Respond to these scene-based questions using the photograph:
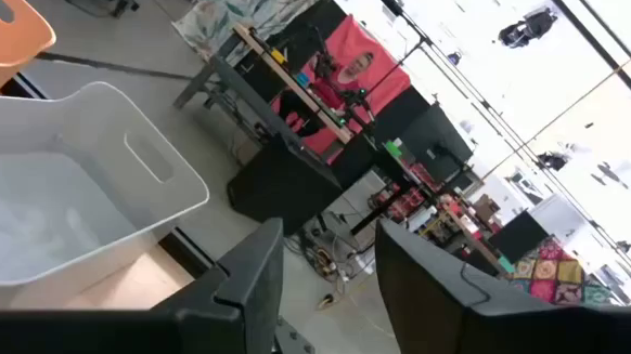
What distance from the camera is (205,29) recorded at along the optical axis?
3.536m

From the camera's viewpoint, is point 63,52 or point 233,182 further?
point 233,182

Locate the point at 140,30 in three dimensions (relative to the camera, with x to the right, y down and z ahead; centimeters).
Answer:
(-170.2, -142.2, 333.3)

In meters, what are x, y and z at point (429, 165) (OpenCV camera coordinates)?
(1.013, -0.106, 3.158)

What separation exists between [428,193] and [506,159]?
1.066 metres

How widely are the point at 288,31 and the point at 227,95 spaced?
789mm

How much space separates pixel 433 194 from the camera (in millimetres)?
3177

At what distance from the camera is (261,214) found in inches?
100.82

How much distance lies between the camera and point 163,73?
10.173 ft

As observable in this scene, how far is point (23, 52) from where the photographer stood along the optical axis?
0.891 ft

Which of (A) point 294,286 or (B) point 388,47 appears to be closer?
(A) point 294,286

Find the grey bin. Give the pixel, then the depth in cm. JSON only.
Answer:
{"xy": [56, 202], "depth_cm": 25.8}

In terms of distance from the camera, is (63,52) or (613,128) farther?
(613,128)

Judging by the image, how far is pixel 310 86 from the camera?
262.1 cm

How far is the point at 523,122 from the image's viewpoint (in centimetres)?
350.0

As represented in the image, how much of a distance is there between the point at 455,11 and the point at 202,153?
8.741 feet

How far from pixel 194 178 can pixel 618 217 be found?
14.485ft

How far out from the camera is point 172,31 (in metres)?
4.087
